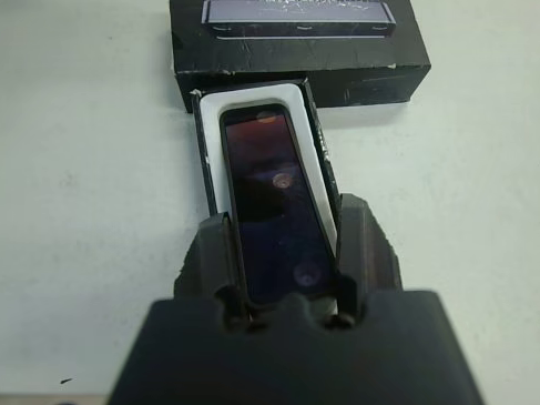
- what is distance of the spot at (52, 172) to the camera
Answer in a sentence.
- I'd say 15.0 cm.
- Distance from camera to the spot at (492, 97): does it exceed 8.3 cm? Reply YES or NO.
- YES.
- How far from the camera would you say the spot at (151, 226) is? Tell me briefly.
- Somewhere near 14.5 cm.
- What distance separates the spot at (507, 201) from the camera? Answer in a sentence.
- Its depth is about 16.0 cm.
- Camera distance of the spot at (78, 306)? Answer in a sentence.
- It's about 13.2 cm away.
- What's the depth to the spot at (16, 143)? Tell me briefly.
- About 15.4 cm.
- Let me know the depth of the spot at (340, 121). Tell me briefly.
- Maybe 16.9 cm.
- How far is it from the spot at (78, 306) over to the spot at (16, 143)? Tell me briefly.
- Straight line: 7.8 cm.
